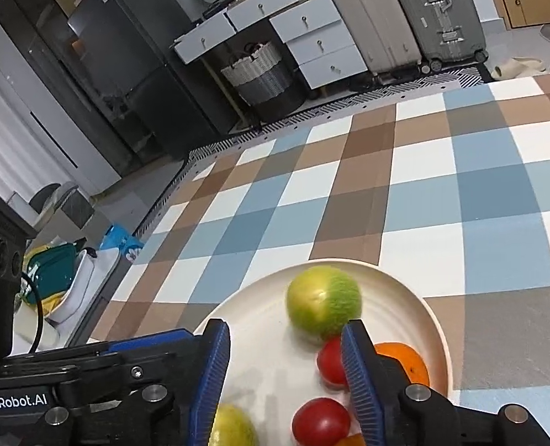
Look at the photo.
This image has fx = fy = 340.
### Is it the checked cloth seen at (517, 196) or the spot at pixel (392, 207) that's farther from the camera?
The spot at pixel (392, 207) lies farther out.

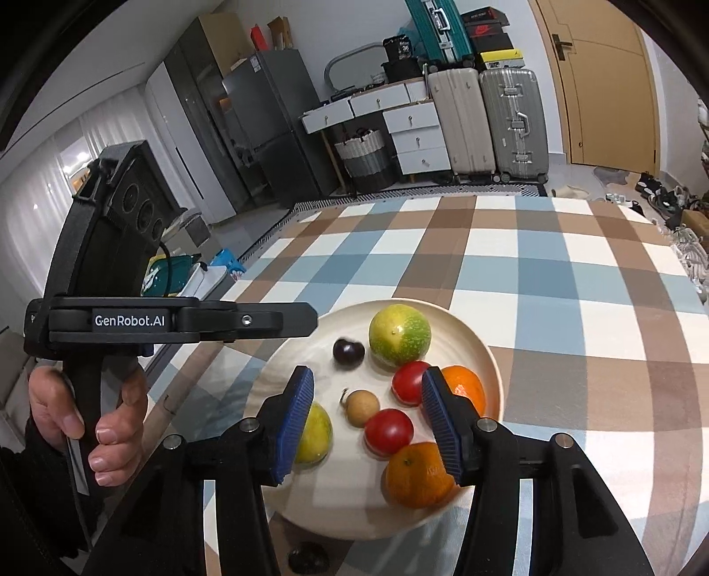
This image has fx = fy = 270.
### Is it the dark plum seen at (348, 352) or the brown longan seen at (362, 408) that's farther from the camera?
The dark plum lies farther out.

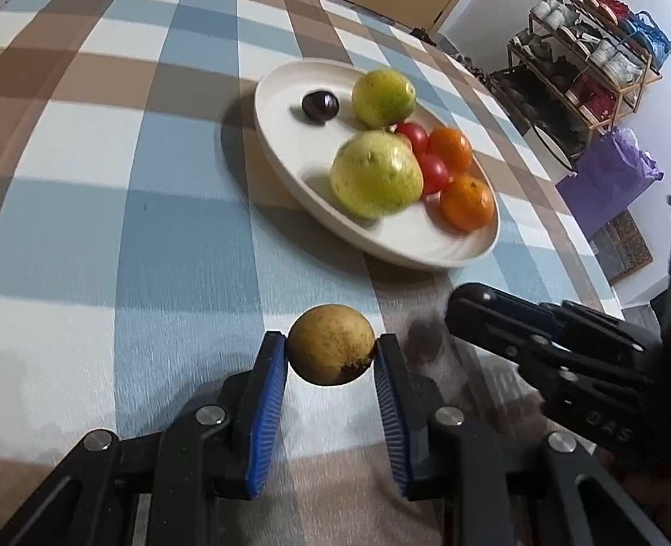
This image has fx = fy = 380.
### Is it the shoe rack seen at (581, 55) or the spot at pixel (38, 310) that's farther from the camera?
The shoe rack seen at (581, 55) lies farther out.

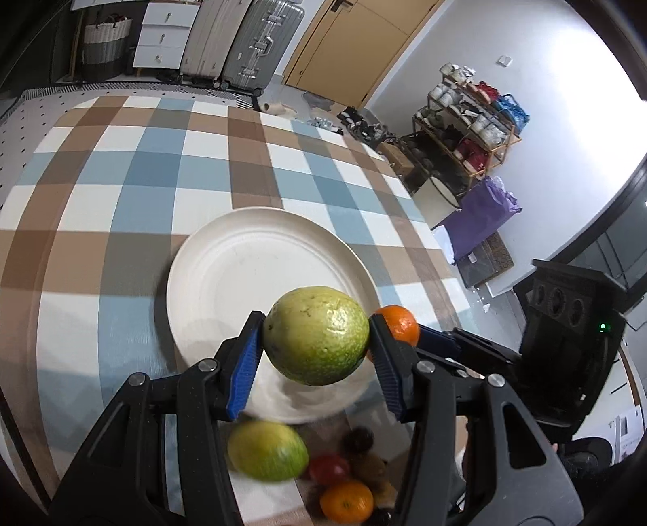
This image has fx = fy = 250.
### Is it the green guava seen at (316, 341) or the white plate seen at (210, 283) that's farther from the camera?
The white plate lies farther out.

